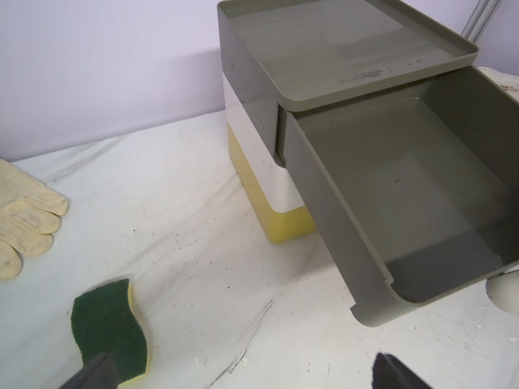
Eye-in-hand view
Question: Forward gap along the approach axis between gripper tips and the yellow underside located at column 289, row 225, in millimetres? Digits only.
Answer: 247

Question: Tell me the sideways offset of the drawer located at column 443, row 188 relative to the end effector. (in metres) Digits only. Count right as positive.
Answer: 0.185

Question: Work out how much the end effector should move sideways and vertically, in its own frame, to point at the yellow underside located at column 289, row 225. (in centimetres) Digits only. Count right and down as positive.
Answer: [5.5, 7.8]

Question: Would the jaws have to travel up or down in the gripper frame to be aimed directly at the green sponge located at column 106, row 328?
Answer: down

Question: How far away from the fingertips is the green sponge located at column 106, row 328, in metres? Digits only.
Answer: 0.275

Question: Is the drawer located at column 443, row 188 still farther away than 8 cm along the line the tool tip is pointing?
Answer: yes

